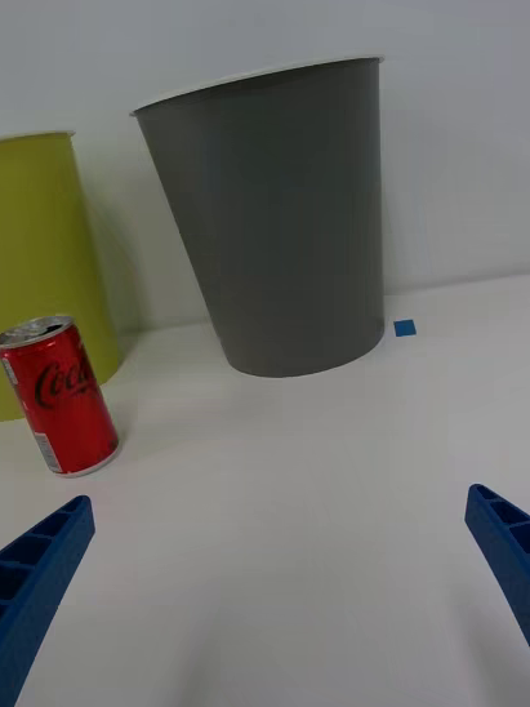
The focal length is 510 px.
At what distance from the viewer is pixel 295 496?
11.60 inches

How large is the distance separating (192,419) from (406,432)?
167 millimetres

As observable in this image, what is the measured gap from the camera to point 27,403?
1.099ft

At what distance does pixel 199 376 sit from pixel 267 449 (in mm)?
155

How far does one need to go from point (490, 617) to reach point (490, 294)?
1.268 feet

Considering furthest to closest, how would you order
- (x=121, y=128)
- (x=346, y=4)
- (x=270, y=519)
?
(x=121, y=128) → (x=346, y=4) → (x=270, y=519)

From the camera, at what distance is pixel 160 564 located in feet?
0.88

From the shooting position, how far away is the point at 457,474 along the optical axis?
284 mm

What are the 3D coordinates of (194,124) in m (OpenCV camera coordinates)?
(-0.049, -0.158, 0.352)

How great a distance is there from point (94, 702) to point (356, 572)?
0.12m

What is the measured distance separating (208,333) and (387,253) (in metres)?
0.22

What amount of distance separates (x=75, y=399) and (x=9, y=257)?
15.7cm

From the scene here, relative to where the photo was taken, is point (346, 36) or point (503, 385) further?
point (346, 36)

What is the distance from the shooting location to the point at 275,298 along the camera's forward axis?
40.8 centimetres

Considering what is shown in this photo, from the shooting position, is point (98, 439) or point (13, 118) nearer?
point (98, 439)

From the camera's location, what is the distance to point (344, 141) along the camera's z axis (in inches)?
14.40

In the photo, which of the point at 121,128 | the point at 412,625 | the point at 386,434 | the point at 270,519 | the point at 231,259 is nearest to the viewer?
the point at 412,625

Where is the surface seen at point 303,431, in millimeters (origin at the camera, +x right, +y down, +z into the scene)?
(27, 55, 357)

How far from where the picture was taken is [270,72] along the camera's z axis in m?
0.33

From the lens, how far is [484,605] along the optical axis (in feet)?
0.68

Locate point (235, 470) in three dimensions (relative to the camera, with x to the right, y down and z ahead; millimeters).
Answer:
(-19, 76, 331)

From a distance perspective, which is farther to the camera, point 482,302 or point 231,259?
point 482,302

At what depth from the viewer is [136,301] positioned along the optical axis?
0.62 metres
